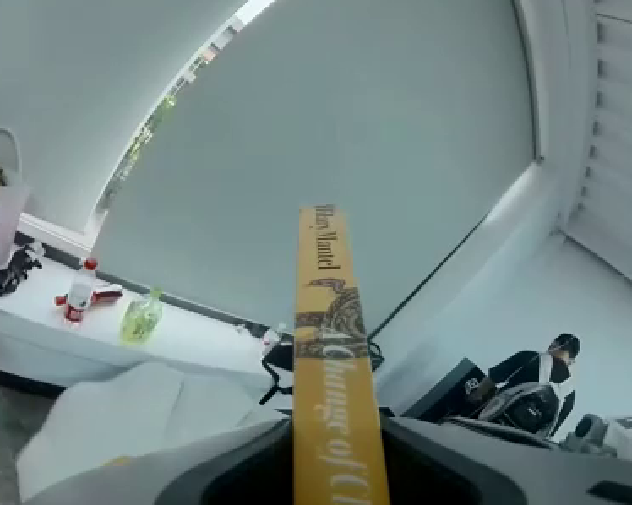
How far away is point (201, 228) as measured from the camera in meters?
0.818

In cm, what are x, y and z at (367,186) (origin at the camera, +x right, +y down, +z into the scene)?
(21.2, -27.9, 105.7)

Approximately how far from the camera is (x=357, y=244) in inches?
47.42

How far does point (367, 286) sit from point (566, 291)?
2.151m

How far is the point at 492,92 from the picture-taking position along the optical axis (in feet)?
3.490

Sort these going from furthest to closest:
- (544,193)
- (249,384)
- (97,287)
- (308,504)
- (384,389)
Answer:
(384,389) > (544,193) > (249,384) > (97,287) > (308,504)

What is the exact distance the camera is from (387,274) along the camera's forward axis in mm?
1467

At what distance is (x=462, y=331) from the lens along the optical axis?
224.7 centimetres

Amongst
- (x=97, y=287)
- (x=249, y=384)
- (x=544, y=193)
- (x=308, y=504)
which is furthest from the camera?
(x=544, y=193)

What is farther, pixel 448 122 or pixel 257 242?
pixel 448 122

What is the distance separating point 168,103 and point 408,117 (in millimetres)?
840

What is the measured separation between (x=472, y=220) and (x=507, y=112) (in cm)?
73.7

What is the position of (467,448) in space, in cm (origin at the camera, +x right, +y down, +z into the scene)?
(4.8, 6.1, 5.8)

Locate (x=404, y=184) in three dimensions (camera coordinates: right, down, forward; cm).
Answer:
(40.5, -32.1, 114.7)

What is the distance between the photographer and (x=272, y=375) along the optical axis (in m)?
1.079

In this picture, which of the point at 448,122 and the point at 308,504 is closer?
the point at 308,504

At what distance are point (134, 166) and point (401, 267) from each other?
54.38 inches

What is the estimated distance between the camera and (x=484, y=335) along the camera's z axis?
2.123 m

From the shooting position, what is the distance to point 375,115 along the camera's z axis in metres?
0.896

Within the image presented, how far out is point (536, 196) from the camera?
1.531 metres

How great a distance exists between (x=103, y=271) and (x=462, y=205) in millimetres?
1790

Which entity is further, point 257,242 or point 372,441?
point 257,242

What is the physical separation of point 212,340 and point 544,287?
111.91 inches
